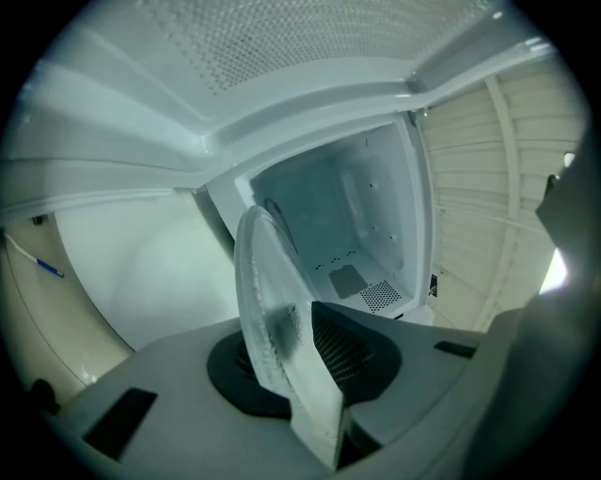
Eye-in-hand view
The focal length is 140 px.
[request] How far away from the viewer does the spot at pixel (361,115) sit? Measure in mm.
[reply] 91 mm
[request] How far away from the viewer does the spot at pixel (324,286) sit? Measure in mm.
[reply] 355 mm
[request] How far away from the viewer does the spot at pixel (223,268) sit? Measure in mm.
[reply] 138 mm
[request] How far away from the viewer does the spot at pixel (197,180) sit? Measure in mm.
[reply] 91 mm
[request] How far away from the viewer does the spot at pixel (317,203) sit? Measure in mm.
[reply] 387 mm
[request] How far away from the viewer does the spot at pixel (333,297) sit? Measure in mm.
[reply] 311 mm
